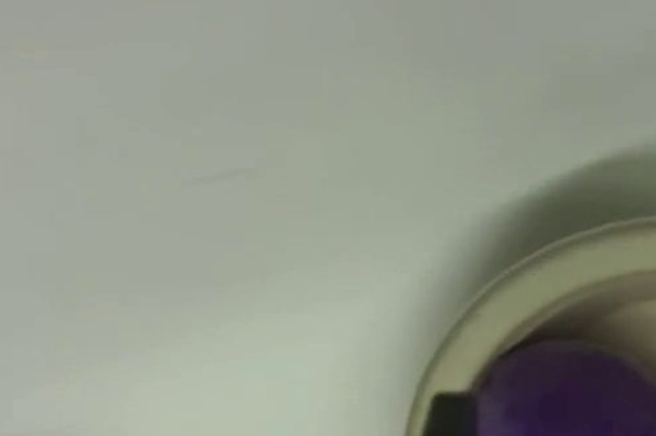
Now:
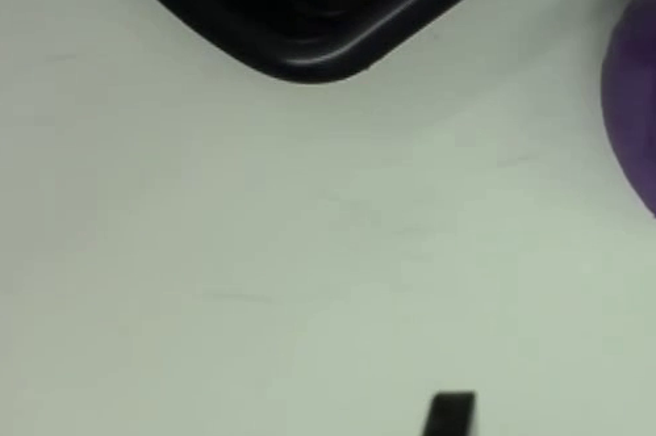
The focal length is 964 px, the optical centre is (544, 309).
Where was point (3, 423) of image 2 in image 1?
out of view
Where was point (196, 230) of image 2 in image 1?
out of view
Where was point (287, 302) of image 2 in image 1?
out of view
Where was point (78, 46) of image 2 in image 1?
out of view
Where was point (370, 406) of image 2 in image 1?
out of view
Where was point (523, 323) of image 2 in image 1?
out of view
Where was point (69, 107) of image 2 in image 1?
out of view
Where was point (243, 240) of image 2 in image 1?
out of view
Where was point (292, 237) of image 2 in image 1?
out of view
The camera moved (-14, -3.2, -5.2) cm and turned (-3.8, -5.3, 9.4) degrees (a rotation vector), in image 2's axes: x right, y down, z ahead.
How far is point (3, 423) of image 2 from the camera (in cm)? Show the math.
Match in image 1: out of view, so can't triangulate
Depth: about 40.7 cm
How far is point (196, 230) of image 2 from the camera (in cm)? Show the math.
Match in image 1: out of view, so can't triangulate
Depth: about 35.9 cm
